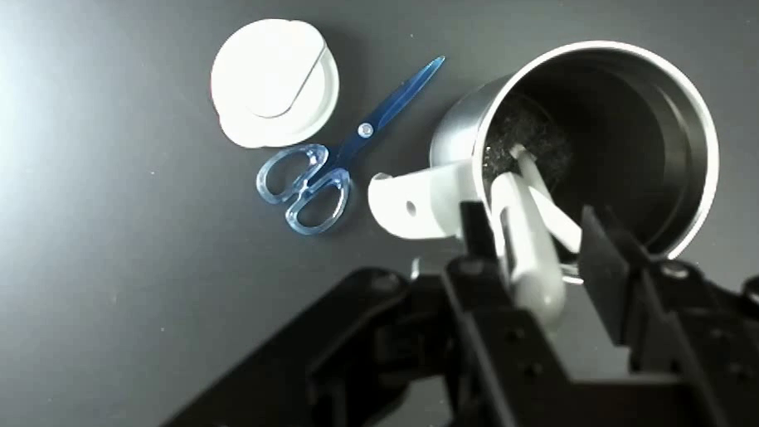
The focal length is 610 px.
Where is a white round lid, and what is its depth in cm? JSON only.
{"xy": [275, 80], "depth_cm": 42.0}
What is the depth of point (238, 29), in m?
0.434
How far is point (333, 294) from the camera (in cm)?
11.7
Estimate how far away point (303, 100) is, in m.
0.424
